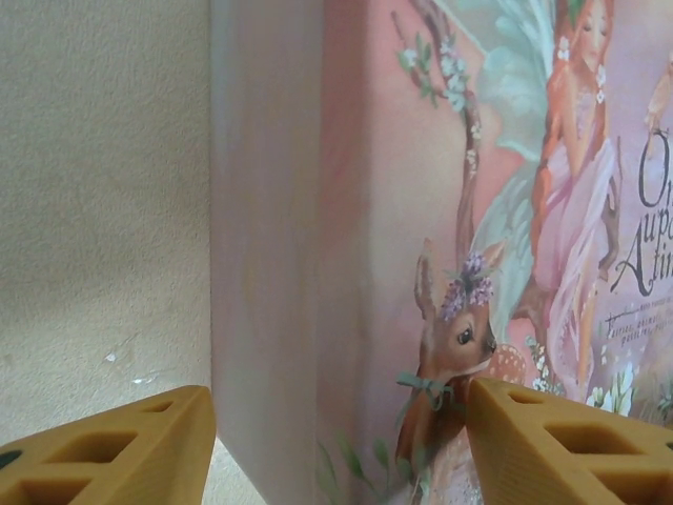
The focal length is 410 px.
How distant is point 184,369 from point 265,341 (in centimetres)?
5.8

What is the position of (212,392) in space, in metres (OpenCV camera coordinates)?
(-0.042, 0.051, 0.144)

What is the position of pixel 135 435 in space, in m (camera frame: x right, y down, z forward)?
(-0.034, 0.032, 0.069)

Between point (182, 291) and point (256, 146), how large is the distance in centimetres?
6.4

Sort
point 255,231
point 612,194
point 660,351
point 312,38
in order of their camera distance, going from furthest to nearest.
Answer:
point 660,351 > point 612,194 > point 255,231 > point 312,38

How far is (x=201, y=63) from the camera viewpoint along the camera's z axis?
132 mm

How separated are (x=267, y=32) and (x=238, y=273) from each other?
6.0 cm

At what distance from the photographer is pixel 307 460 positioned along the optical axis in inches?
3.22

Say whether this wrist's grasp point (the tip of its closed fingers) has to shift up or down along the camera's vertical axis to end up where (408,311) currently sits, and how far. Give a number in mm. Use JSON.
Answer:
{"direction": "up", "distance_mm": 22}

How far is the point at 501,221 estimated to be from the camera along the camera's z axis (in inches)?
3.64

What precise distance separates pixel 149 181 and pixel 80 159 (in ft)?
0.063

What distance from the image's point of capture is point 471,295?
90mm

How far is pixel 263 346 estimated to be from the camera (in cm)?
9.8

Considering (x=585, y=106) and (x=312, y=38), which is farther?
(x=585, y=106)

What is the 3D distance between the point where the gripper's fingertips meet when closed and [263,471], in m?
0.029

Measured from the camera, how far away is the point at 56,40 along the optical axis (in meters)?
0.110

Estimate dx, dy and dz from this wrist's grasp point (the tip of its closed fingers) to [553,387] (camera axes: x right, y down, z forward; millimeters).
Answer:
(63, 6, 24)

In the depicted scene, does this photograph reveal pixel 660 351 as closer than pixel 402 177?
No

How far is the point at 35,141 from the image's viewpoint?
0.360ft

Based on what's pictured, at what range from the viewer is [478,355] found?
94 millimetres

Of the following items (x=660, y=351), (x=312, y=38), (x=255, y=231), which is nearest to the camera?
(x=312, y=38)

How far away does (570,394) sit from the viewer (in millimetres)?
124

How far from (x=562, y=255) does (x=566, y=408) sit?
51mm

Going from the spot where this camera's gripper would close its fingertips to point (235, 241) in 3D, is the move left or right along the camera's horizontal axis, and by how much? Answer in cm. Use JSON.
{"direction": "left", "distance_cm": 2.8}

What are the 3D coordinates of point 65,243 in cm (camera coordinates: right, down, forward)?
(-7.6, -0.2, 11.6)

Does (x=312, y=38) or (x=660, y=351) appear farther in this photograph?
(x=660, y=351)

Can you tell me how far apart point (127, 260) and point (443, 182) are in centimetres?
9.8
